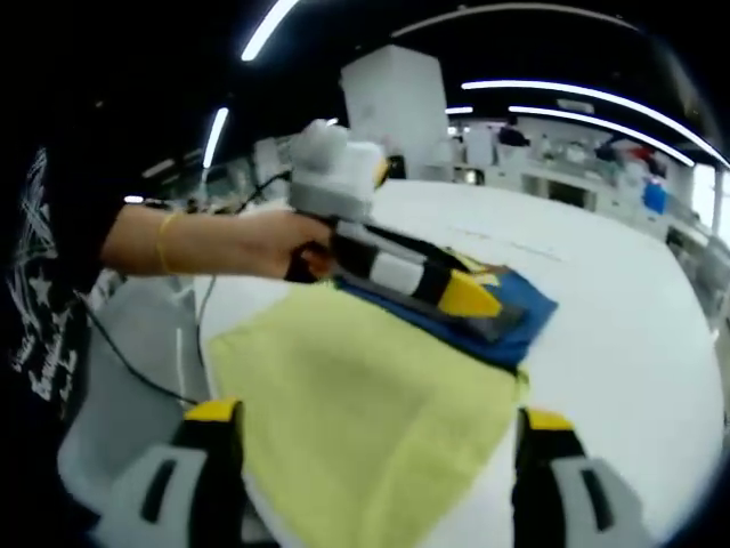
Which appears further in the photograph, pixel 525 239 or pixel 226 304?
pixel 525 239

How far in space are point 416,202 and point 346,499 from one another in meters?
0.846

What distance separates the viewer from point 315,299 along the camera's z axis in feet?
1.190

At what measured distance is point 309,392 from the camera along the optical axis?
223 millimetres

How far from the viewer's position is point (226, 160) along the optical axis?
3.773m

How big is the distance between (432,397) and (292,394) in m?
0.140

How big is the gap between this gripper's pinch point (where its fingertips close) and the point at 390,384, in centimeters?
9.7

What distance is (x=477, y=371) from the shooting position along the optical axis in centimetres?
21.4

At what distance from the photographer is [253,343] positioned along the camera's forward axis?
29.6 centimetres

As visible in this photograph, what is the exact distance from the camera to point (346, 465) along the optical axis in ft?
0.511

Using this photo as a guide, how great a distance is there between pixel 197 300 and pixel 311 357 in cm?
38.1

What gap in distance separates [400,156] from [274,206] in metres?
1.770

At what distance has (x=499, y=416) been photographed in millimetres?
168

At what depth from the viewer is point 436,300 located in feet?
0.551

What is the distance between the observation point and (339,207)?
16.3cm

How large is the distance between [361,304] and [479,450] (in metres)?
0.242

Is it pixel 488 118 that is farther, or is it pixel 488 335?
pixel 488 118

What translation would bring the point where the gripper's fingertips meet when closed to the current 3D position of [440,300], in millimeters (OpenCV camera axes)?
(36, -51, 40)

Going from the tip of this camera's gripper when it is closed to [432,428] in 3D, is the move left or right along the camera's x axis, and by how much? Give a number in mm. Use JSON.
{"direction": "right", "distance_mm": 37}

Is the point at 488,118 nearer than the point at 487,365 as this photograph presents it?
No

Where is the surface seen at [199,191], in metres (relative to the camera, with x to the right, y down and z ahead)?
(-3.741, -2.204, 3.736)

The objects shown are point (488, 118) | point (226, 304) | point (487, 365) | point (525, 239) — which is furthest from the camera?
point (488, 118)

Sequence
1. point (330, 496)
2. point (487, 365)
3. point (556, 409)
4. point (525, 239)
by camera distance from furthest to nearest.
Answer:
1. point (525, 239)
2. point (487, 365)
3. point (556, 409)
4. point (330, 496)

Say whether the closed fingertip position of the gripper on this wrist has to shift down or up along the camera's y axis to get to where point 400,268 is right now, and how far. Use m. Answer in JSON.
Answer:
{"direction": "up", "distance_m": 0.073}

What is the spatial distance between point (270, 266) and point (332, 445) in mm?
161

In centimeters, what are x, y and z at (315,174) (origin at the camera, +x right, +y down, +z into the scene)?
(-4.4, -8.9, 15.7)

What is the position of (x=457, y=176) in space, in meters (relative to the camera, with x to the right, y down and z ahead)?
(1.097, -1.559, 2.752)
